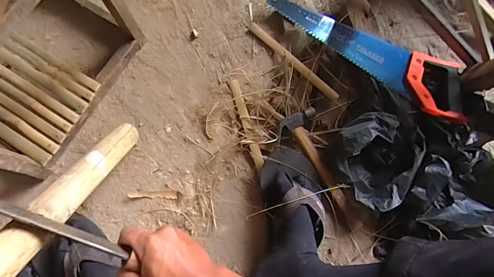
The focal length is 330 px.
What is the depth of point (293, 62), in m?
0.651
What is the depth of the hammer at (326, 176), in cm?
62.1
